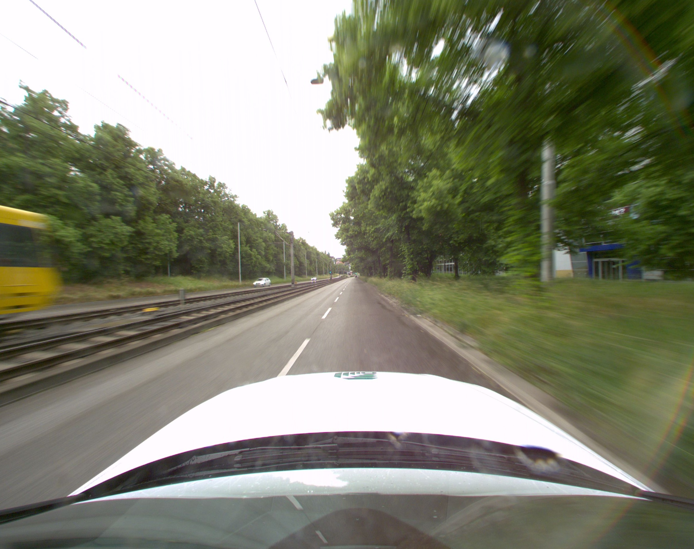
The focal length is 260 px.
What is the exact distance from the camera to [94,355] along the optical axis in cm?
496

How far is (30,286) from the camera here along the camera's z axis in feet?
25.2

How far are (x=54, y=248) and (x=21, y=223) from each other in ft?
3.42

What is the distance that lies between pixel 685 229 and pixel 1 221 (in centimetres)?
2773

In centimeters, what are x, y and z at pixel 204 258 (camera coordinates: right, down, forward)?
(-2130, -213, 3740)

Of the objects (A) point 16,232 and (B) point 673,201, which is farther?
(B) point 673,201

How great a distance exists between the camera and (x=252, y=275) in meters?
52.8

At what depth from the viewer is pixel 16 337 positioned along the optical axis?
704 centimetres

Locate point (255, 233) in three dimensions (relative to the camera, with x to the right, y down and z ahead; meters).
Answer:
(-22.33, -8.91, 60.06)

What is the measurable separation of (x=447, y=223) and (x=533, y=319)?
944 centimetres

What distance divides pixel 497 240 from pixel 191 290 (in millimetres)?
31014

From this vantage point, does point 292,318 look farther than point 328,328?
Yes

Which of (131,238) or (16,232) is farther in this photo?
(131,238)

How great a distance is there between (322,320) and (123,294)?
72.0 feet

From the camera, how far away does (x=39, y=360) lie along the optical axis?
4964 mm

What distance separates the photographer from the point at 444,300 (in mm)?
6935

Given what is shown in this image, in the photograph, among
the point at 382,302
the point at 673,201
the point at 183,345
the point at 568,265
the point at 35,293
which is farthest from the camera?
the point at 568,265

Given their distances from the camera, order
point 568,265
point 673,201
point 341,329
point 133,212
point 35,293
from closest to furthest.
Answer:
point 341,329 < point 35,293 < point 673,201 < point 133,212 < point 568,265

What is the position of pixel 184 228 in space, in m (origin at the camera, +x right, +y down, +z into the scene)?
(-23.86, -6.27, 36.99)

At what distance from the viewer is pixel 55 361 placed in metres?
4.49

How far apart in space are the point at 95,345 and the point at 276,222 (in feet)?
235

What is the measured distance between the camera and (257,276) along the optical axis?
2095 inches

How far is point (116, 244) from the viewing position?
22.5 metres
